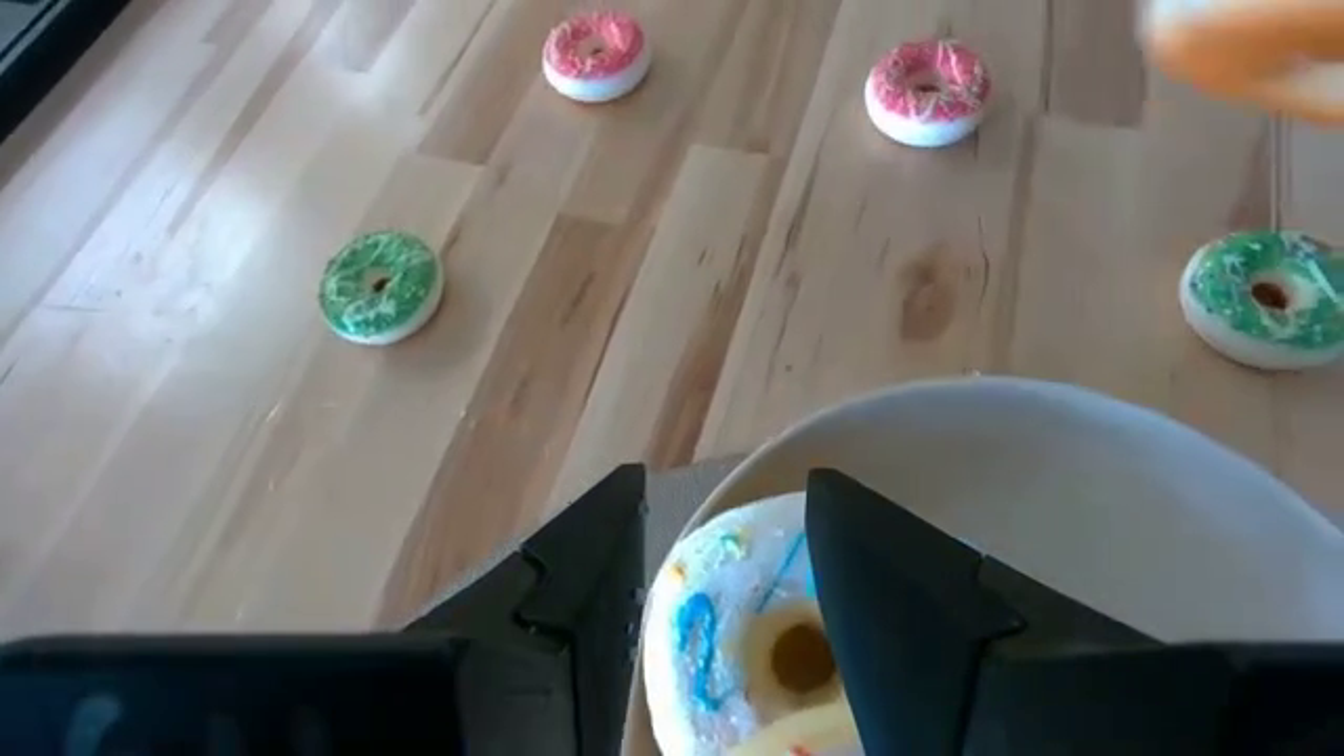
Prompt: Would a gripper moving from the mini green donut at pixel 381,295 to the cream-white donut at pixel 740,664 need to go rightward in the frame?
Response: yes

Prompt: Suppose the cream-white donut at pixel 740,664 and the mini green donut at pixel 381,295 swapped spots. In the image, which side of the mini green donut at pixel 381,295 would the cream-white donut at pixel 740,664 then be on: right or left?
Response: left

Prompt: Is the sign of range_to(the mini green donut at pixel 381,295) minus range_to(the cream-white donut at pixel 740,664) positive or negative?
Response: positive

